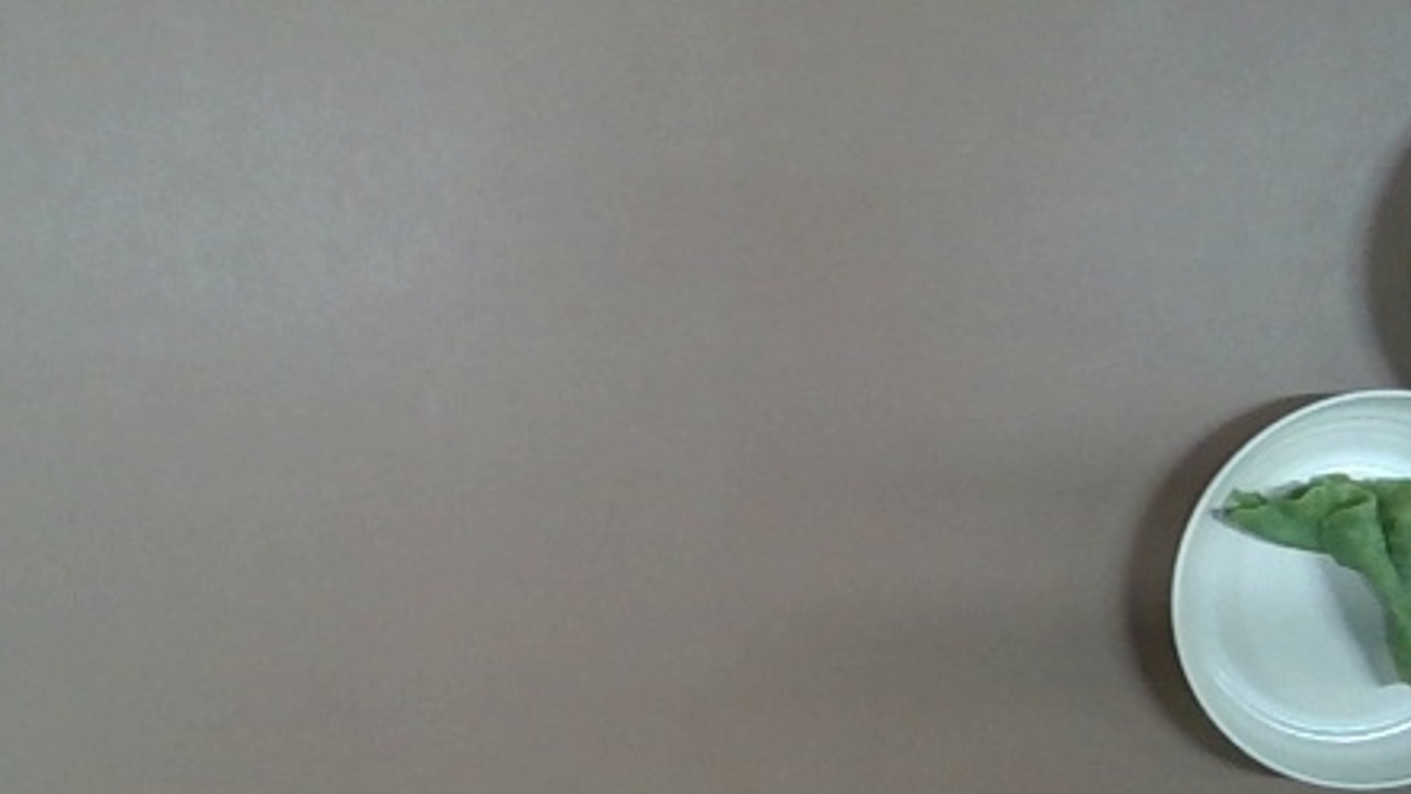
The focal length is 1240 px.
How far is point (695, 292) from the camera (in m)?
0.613
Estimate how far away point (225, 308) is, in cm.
61.8
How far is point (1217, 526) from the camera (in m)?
0.613
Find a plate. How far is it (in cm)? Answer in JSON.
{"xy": [1281, 629], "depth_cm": 62.0}
